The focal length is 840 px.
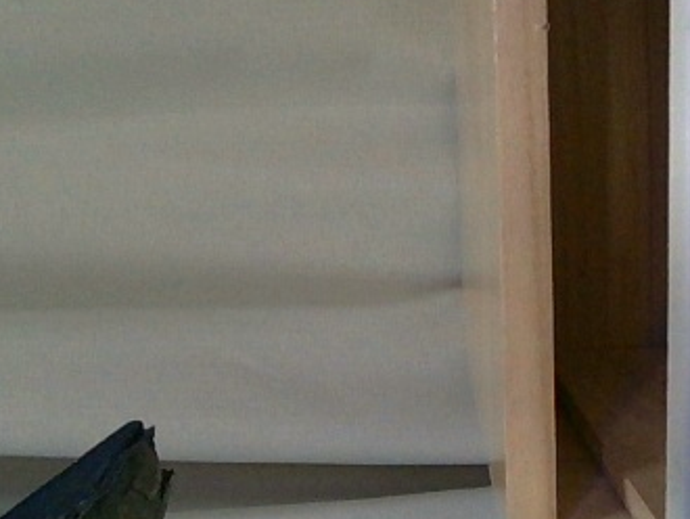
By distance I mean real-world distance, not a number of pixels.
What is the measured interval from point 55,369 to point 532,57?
0.351 m

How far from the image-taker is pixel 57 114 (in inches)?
18.11

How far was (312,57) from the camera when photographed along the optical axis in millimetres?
445

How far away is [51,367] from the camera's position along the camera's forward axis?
0.456 m

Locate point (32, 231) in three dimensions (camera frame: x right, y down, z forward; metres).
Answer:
(-0.167, -0.015, 0.463)

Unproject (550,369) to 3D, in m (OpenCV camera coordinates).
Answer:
(0.048, 0.025, 0.188)

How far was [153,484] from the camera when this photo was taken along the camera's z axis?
3.85 inches

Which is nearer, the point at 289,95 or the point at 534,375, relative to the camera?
the point at 534,375

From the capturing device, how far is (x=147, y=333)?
45.6 cm

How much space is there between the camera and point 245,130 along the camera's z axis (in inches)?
17.82

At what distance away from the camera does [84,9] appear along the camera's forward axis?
17.83 inches

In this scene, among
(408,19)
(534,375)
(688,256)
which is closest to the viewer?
(688,256)

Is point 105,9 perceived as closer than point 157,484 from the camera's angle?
No

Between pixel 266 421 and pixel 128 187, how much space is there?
0.146 meters

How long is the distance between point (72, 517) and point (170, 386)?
38.2cm

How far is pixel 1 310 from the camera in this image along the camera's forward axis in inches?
18.16

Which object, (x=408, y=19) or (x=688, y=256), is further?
(x=408, y=19)

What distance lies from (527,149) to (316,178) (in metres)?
0.272

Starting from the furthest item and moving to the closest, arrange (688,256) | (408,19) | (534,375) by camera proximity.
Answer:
1. (408,19)
2. (534,375)
3. (688,256)

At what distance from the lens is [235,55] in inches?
17.68

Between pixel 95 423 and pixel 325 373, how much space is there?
0.409ft

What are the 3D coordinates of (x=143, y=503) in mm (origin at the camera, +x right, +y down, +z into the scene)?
(-22, 27, 93)

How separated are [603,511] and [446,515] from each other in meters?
0.254
